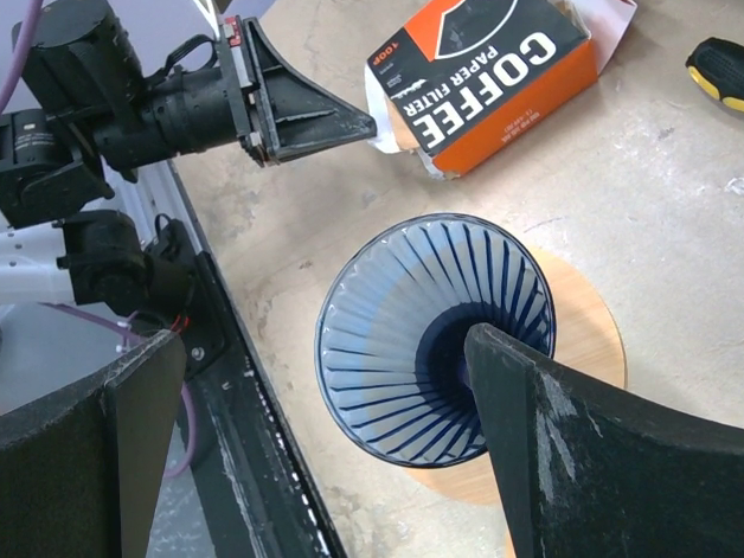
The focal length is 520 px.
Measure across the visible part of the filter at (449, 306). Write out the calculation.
Actual size ≈ 9.6 cm
Endpoints: (356, 442), (503, 230)
Size in the image = √((503 − 356)² + (442 − 230)²) = 258 px
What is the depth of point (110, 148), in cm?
36.8
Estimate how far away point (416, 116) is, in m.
0.399
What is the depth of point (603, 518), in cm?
7.3
